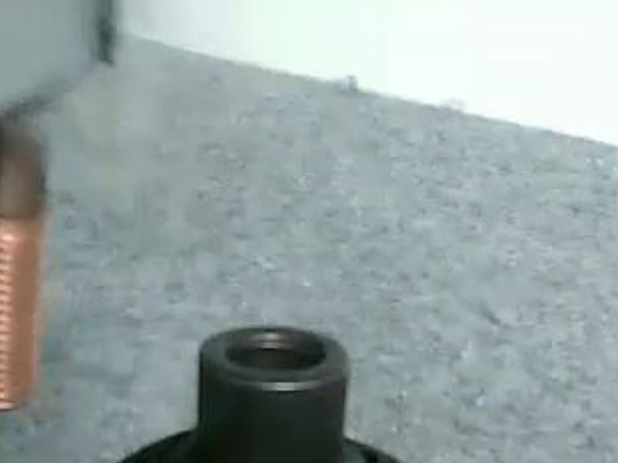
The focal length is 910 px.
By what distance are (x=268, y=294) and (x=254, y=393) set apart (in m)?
0.239

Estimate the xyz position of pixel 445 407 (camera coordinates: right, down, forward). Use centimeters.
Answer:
(4.5, 5.8, 29.3)

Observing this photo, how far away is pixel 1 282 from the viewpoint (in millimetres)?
120

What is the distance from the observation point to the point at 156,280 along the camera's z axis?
0.351 metres

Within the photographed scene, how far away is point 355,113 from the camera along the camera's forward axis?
477mm

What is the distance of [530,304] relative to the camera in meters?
0.342

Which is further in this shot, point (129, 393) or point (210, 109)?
point (210, 109)

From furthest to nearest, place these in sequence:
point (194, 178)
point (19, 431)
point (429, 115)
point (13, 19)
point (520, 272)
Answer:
point (429, 115), point (194, 178), point (520, 272), point (19, 431), point (13, 19)

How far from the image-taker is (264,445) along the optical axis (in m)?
0.107

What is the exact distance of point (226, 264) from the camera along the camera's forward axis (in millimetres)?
361

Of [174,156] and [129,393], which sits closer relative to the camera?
[129,393]

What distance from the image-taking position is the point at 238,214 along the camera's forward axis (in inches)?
15.51

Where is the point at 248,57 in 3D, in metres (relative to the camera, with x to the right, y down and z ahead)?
(-0.035, -0.101, 0.535)

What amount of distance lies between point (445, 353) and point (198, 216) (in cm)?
13.2

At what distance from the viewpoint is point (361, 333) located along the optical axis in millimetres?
326

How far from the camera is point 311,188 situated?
0.414m

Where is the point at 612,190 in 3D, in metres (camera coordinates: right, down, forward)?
(0.138, -0.019, 0.414)

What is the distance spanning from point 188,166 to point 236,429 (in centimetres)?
33.0

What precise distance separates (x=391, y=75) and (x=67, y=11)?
40.1 cm

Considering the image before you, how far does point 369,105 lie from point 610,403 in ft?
0.779

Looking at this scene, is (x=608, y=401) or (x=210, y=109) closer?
(x=608, y=401)

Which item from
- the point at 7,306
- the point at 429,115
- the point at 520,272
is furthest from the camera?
the point at 429,115
